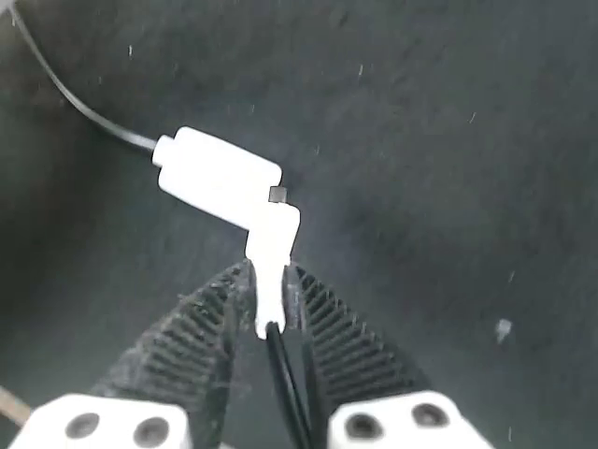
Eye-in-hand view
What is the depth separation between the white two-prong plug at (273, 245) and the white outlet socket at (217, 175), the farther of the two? About 0.052 m.
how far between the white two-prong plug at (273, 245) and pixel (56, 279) About 0.132 m.
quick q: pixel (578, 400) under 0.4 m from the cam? Yes.
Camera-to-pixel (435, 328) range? About 0.224 m.
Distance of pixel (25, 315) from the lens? About 0.211 m.
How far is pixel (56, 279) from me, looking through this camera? About 0.208 m.
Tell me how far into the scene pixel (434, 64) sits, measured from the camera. About 0.197 m.
